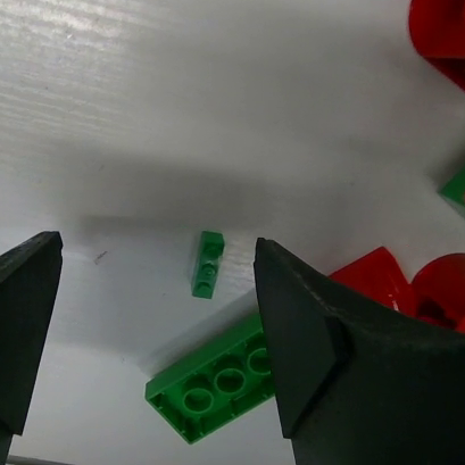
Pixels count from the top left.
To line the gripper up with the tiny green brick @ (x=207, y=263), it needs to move 2 cm to the right.
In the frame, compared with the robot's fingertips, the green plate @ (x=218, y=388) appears lower.
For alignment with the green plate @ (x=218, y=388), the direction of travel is right.
